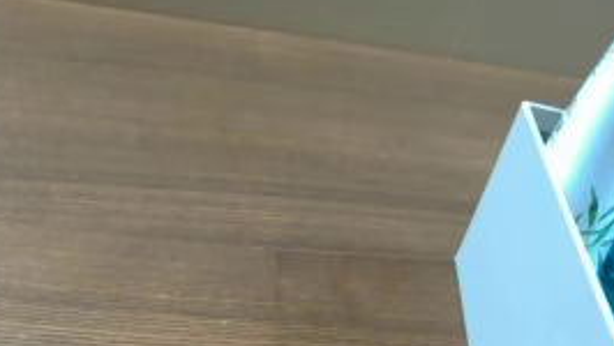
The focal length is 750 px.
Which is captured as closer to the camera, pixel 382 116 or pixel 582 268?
pixel 582 268

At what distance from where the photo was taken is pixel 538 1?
0.645m

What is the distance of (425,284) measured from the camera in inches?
15.76

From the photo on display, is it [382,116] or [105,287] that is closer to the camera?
[105,287]

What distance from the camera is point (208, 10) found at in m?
0.616

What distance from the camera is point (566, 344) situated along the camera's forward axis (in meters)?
0.264

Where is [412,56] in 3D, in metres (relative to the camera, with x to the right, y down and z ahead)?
(0.091, -0.102, 0.653)

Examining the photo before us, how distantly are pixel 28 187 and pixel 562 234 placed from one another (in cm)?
26.2

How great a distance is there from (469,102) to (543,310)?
333mm

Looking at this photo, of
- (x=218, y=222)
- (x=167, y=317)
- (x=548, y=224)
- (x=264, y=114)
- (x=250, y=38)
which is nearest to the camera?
(x=548, y=224)

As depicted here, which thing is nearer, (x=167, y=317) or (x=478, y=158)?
(x=167, y=317)

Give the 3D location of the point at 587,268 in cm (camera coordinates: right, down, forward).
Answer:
(9.5, 3.2, 26.2)

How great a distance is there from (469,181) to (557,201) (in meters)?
0.203

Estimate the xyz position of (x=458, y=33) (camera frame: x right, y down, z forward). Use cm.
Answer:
(13.2, -12.3, 65.7)

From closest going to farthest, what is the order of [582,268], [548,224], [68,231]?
1. [582,268]
2. [548,224]
3. [68,231]

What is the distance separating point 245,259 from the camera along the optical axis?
383 mm

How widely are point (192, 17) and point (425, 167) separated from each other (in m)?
0.243

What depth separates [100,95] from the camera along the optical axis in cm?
48.1

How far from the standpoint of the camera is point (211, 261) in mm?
375

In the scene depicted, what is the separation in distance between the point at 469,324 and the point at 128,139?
22.0 cm

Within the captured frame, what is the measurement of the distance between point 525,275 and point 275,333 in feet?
0.368

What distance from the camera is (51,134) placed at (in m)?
0.431

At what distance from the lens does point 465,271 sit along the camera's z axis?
40.5cm
